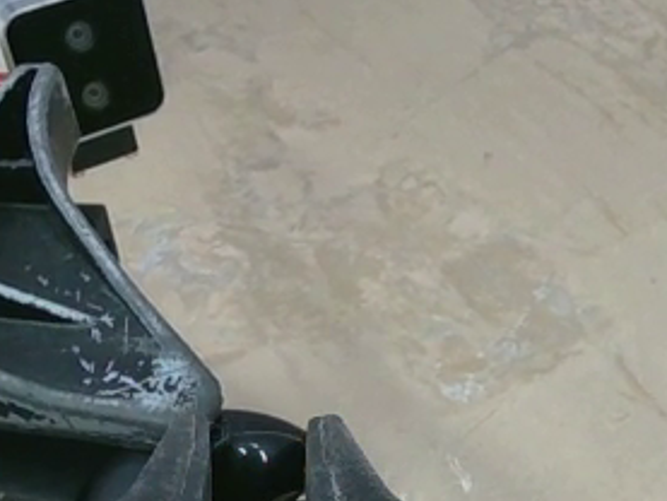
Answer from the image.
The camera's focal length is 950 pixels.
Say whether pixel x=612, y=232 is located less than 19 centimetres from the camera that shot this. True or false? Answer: False
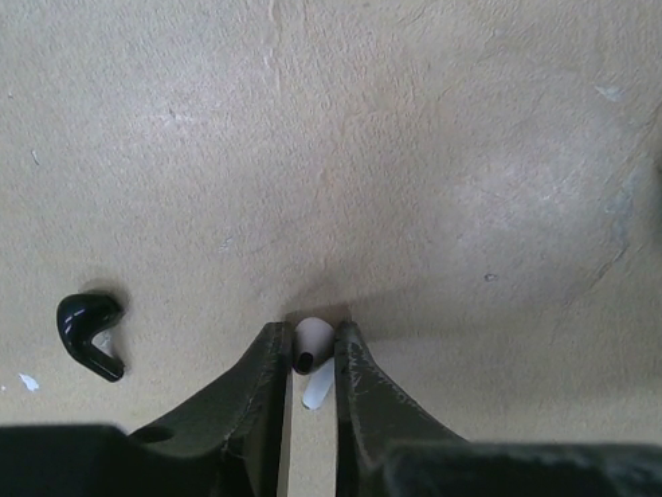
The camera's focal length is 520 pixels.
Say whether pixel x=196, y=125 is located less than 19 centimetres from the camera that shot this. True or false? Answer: True
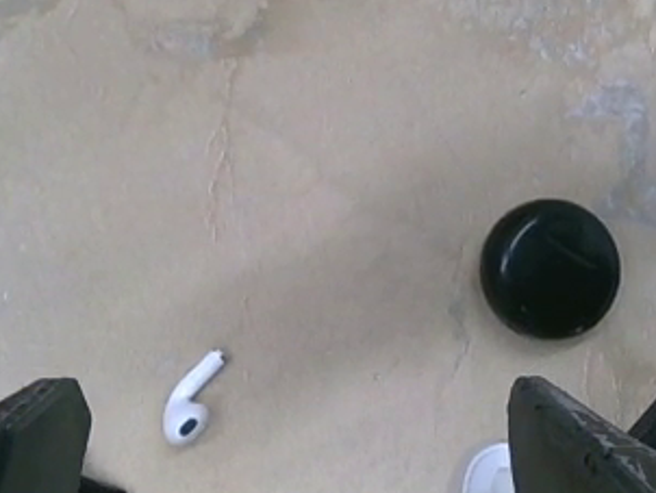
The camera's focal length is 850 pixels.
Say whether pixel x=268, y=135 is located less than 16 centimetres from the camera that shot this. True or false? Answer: False
